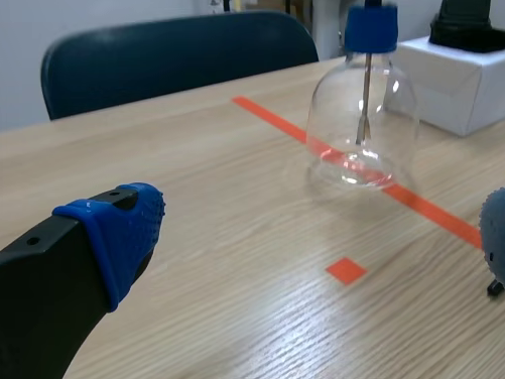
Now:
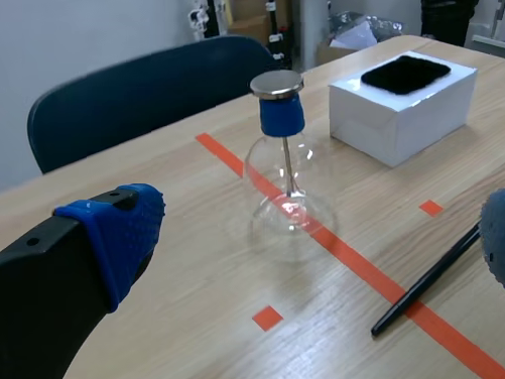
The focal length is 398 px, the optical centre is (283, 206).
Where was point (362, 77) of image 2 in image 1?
[430, 39]
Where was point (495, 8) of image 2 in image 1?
hidden
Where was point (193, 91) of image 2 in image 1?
[226, 61]
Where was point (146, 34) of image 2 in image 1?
hidden
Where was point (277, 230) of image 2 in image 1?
[342, 183]
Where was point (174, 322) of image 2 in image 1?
[224, 268]
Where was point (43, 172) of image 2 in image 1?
[53, 121]
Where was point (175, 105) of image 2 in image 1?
[206, 73]
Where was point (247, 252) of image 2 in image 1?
[308, 203]
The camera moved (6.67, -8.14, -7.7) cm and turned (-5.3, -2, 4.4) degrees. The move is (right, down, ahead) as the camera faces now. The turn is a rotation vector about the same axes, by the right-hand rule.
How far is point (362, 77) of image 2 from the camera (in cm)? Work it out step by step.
Same point in image 1: (430, 39)
Lens distortion: small
With the camera's turn undone = (430, 39) rotated by (5.3, 2, -4.4) degrees = (438, -21)
Disparity in y = -21 - 77 = -98 px
Pixels from centre = -21 - 206 = -227 px
Depth = (focal length * move down - pixels from centre * move ahead) / disparity = (398 * (-8.14) - (-227) * (-7.7)) / (-98) = (-3239.72 - 1747.9) / (-98) = -4987.62 / (-98) = 50.9 cm
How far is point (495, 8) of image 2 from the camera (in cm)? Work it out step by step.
Same point in image 1: hidden, so can't triangulate
Estimated depth ~ 219.4 cm
